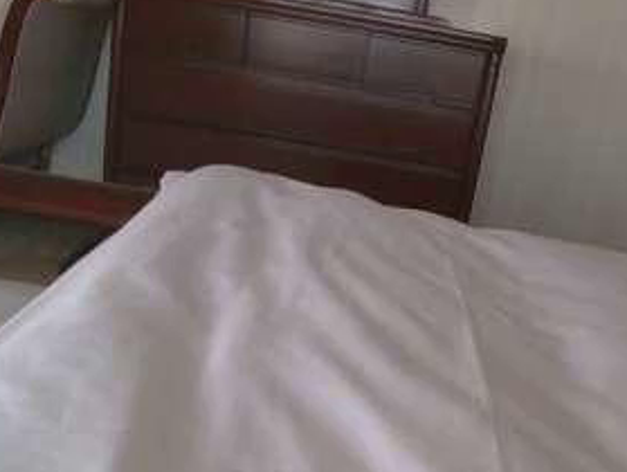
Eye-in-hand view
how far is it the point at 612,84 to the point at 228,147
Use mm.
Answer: 1377 millimetres
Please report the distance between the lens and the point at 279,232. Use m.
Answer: 1.034 metres
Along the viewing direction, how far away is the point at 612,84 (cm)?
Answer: 313.4 centimetres
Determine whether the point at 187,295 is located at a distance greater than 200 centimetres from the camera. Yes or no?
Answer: no
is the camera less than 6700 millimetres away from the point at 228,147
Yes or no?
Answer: yes
